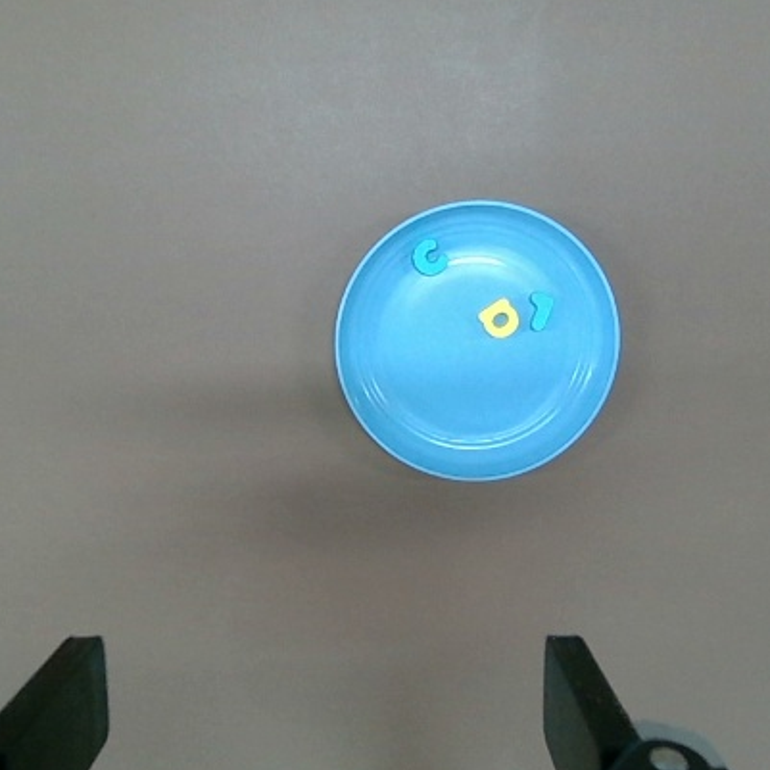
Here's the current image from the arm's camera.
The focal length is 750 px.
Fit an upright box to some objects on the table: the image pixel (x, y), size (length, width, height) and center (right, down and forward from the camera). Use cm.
- blue plate: [475, 340], [19.2, 19.1, 2.0], [6.4, -3.0, 53.0] cm

